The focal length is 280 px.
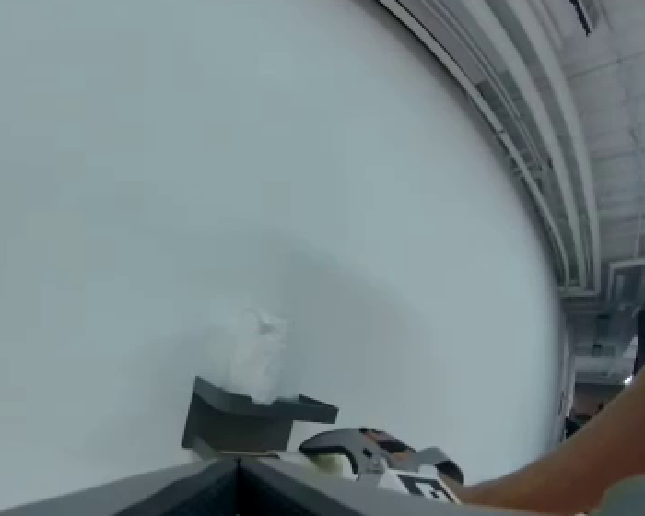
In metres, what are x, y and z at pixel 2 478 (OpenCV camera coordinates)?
(-0.325, 0.222, 0.101)

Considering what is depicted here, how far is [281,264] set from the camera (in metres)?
0.410

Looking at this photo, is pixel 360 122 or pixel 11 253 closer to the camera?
pixel 11 253

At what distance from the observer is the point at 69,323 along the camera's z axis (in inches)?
8.15

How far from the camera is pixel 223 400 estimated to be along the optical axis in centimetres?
23.5

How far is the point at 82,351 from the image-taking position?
20.9cm

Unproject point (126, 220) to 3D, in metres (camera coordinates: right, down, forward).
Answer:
(-0.224, -0.056, 0.277)

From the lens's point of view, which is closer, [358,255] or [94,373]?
[94,373]

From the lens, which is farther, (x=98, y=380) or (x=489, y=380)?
(x=489, y=380)

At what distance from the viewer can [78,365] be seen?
202 mm

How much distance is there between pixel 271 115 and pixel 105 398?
501 mm

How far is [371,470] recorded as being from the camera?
21.1cm

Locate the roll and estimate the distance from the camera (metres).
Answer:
(251, 352), 0.284 metres

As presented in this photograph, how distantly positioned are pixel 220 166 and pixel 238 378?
11.49 inches

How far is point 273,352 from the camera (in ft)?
0.942

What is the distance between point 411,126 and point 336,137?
0.380 meters

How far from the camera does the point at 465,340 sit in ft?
2.629

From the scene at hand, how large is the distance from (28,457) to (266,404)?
0.281 meters

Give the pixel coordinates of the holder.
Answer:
(246, 419)
